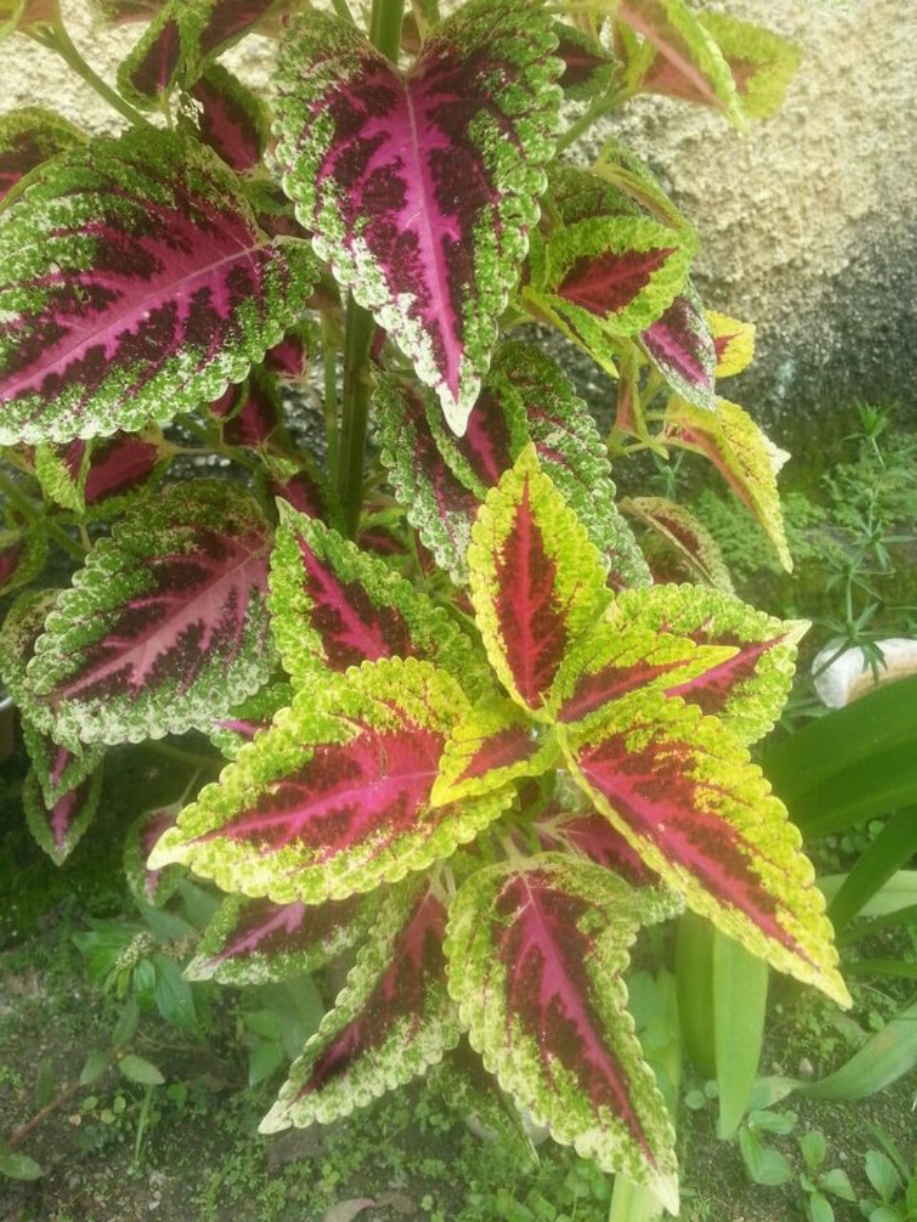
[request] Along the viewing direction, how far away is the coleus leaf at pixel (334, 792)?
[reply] 36.4 centimeters
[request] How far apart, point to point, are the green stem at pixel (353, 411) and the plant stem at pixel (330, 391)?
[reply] 3.8 centimeters
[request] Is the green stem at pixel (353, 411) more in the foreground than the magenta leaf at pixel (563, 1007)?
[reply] Nope
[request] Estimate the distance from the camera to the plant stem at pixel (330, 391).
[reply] 50.2 centimeters
